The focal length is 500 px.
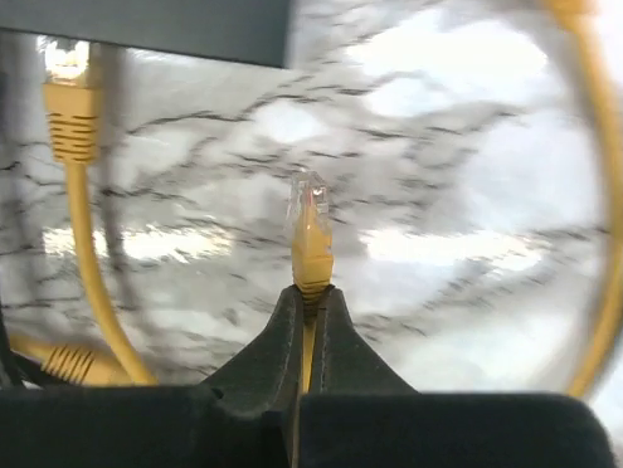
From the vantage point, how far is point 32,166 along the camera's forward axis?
160mm

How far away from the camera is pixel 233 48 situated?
0.417 feet

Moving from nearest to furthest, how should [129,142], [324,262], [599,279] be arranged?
[324,262] → [129,142] → [599,279]

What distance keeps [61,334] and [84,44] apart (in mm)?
102

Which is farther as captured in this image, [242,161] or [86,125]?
[242,161]

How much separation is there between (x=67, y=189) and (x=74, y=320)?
0.174 ft

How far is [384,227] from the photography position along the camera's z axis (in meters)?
0.17

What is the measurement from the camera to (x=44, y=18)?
0.404 feet

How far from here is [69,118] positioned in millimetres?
140

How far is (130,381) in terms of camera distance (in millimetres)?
181

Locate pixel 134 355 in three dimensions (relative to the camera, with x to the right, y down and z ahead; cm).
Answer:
(-6.2, 4.2, 17.4)

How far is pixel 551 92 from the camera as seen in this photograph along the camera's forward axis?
15.8 centimetres

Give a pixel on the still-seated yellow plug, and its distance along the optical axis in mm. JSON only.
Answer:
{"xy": [71, 98], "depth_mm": 138}

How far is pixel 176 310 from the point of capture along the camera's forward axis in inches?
7.05

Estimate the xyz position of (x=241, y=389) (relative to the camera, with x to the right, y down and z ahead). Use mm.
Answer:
(-11, 24, 78)

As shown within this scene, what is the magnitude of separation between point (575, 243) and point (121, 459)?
18.2 cm

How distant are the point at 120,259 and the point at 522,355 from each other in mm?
156

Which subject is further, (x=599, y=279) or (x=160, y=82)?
(x=599, y=279)
